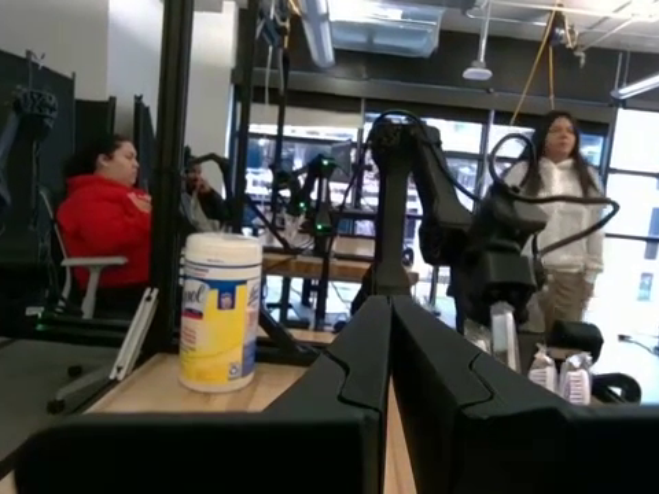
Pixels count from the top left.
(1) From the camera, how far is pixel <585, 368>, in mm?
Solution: 278 millimetres
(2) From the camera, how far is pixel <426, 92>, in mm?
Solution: 4502 millimetres
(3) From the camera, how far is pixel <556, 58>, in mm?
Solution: 4377 millimetres
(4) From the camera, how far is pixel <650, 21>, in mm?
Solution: 3656 millimetres
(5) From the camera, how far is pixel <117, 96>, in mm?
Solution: 3594 millimetres
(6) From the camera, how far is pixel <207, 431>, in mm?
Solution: 35 millimetres
